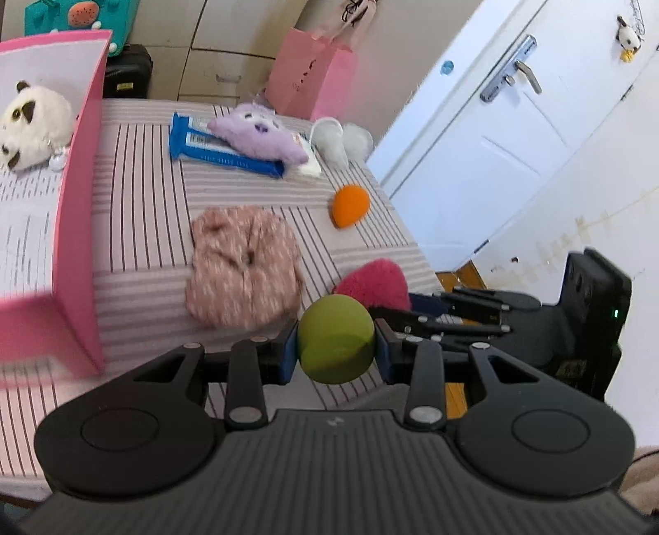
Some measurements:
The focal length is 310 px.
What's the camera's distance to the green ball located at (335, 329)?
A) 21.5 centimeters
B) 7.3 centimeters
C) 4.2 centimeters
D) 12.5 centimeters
D)
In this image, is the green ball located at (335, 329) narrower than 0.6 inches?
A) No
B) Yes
A)
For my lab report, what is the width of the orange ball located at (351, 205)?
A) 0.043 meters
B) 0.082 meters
A)
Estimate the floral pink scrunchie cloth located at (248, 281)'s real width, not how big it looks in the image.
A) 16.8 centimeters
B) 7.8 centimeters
B)
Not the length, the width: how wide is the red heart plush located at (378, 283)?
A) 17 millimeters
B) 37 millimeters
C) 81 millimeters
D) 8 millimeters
B)
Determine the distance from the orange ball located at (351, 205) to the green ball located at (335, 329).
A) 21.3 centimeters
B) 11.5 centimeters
A)
